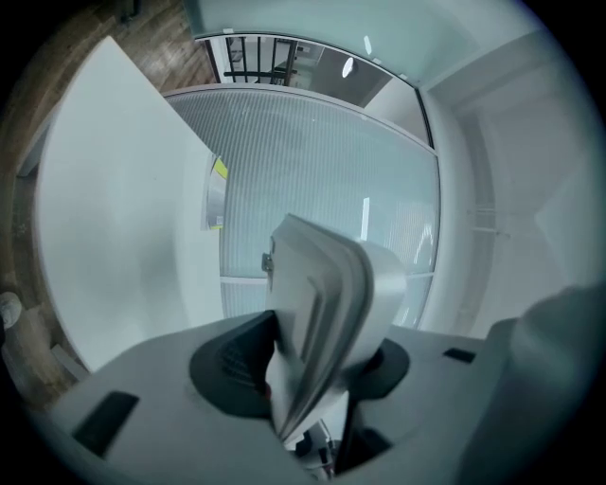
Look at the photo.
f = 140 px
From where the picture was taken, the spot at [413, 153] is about 71.4 cm away.
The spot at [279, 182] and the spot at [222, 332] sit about 62.4 cm from each other.
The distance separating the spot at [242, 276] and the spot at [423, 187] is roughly 121.3 cm.
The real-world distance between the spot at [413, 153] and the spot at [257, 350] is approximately 118.5 cm.
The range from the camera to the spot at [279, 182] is 59.9 cm.
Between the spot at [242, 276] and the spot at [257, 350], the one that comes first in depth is the spot at [257, 350].
